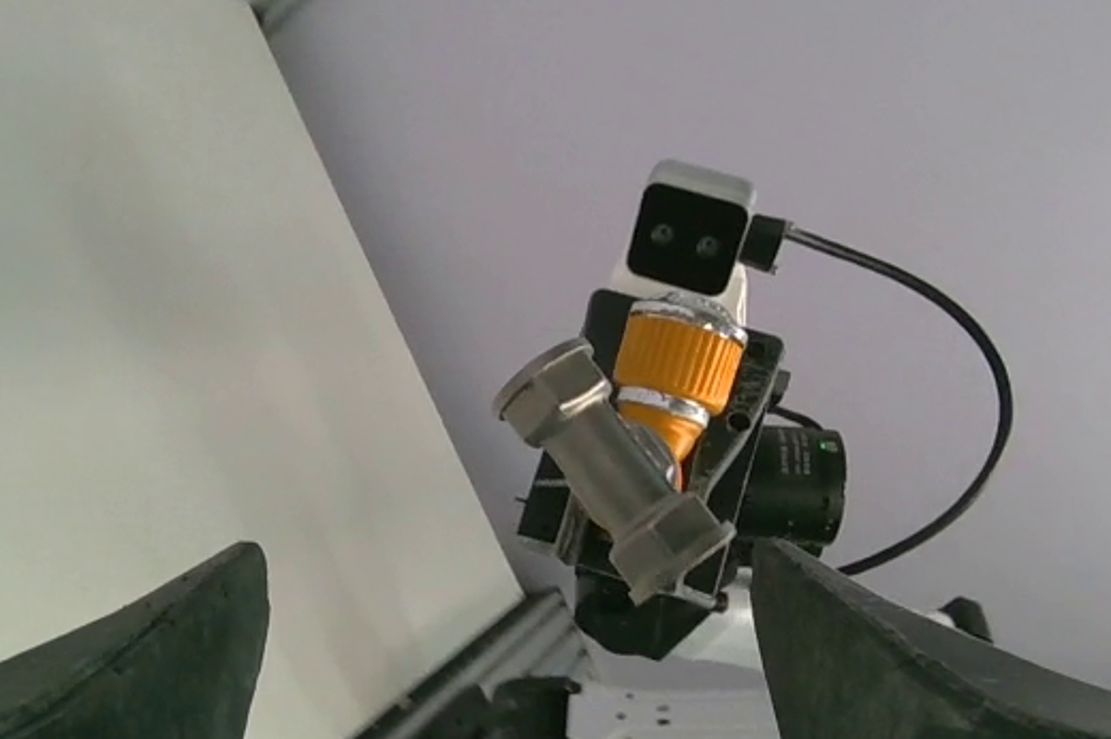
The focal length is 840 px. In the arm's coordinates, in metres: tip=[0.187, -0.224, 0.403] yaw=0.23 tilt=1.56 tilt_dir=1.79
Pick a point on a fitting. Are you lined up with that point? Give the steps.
Fitting: at (612, 477)
Spot straight below the gripper: left of the image
Error right in the image: about 0.017 m
Error up in the image: about 0.023 m
Image right, in the arm's axes = (cos(yaw), sin(yaw)) = (cos(0.23), sin(0.23)) = (0.974, 0.228)
Image up, in the arm's axes = (-sin(yaw), cos(yaw)) = (-0.228, 0.974)
Move = error right * image right + error up * image up = 0.017 * (0.974, 0.228) + 0.023 * (-0.228, 0.974) = (0.011, 0.026) m
Target = tip + move = (0.187, -0.224) + (0.011, 0.026) = (0.198, -0.198) m
Length of the move = sqrt(0.011^2 + 0.026^2) = 0.028 m
Lined up (within 0.02 m)? 0.028 >= 0.02, so no
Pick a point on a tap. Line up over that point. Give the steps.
Tap: at (676, 370)
Spot straight below the gripper: left of the image
Error right in the image: about 0.072 m
Error up in the image: about 0.100 m
Image right, in the arm's axes = (cos(yaw), sin(yaw)) = (cos(0.23), sin(0.23)) = (0.974, 0.228)
Image up, in the arm's axes = (-sin(yaw), cos(yaw)) = (-0.228, 0.974)
Move = error right * image right + error up * image up = 0.072 * (0.974, 0.228) + 0.100 * (-0.228, 0.974) = (0.047, 0.114) m
Target = tip + move = (0.187, -0.224) + (0.047, 0.114) = (0.234, -0.110) m
Length of the move = sqrt(0.047^2 + 0.114^2) = 0.123 m
Lined up to begin with (within 0.02 m)? 0.123 >= 0.02, so no
